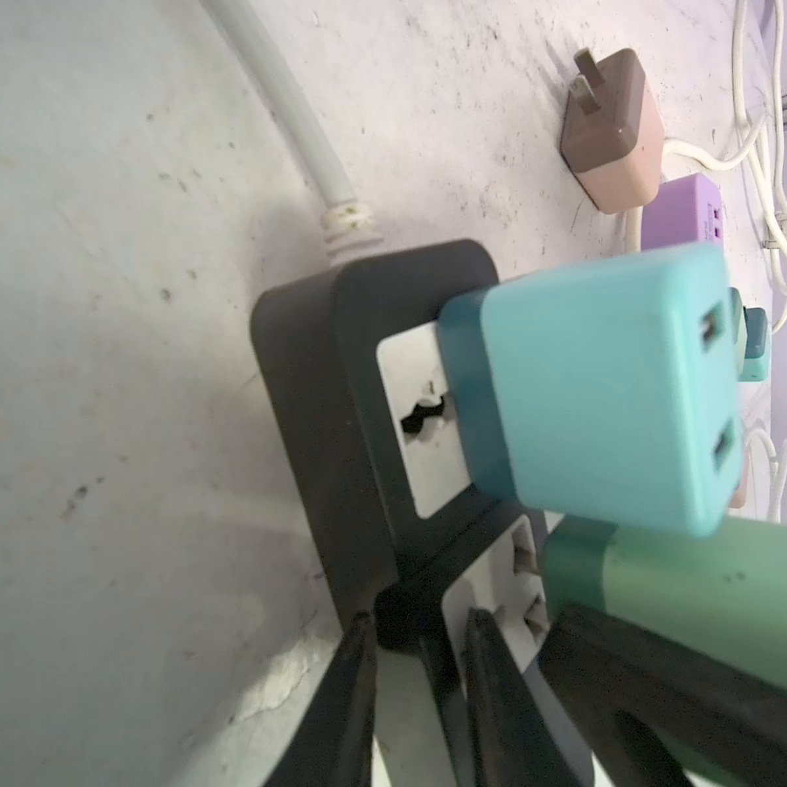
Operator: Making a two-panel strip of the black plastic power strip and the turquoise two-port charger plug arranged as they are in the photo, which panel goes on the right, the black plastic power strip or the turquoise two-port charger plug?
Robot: The turquoise two-port charger plug
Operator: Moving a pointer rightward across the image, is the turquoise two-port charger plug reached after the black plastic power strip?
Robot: Yes
